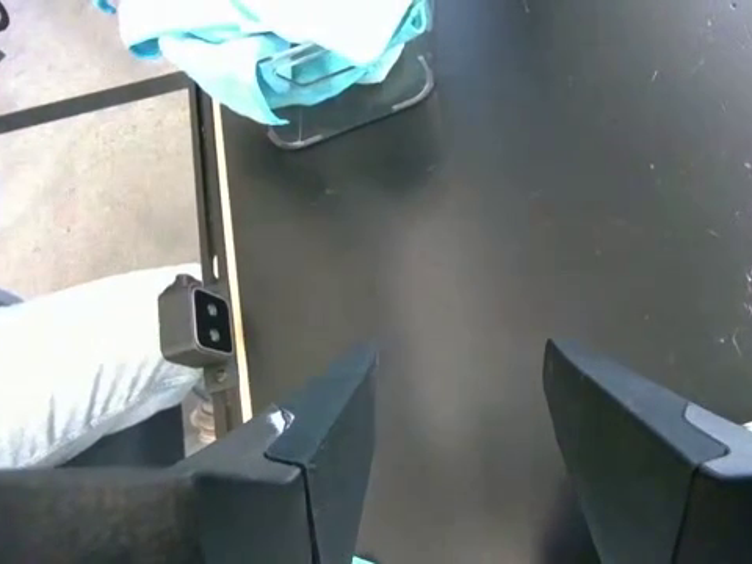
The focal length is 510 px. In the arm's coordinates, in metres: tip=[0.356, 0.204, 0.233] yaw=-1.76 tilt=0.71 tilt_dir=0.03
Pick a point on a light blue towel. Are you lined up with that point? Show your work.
Light blue towel: at (215, 36)
Where the gripper would land if lowered vertically: (512, 426)
Gap right in the picture: about -0.163 m
Gap up in the picture: about 0.223 m
Picture right, in the arm's axes = (cos(yaw), sin(yaw)) = (cos(-1.76), sin(-1.76)) = (-0.188, -0.982)
Picture up, in the arm's axes = (-sin(yaw), cos(yaw)) = (0.982, -0.188)
Move = gap right * picture right + gap up * picture up = -0.163 * (-0.188, -0.982) + 0.223 * (0.982, -0.188) = (0.250, 0.118) m
Goal = tip + move = (0.356, 0.204) + (0.250, 0.118) = (0.606, 0.322) m
Length of the move = sqrt(0.250^2 + 0.118^2) = 0.276 m
Lined up (within 0.02 m)? 0.276 >= 0.02, so no
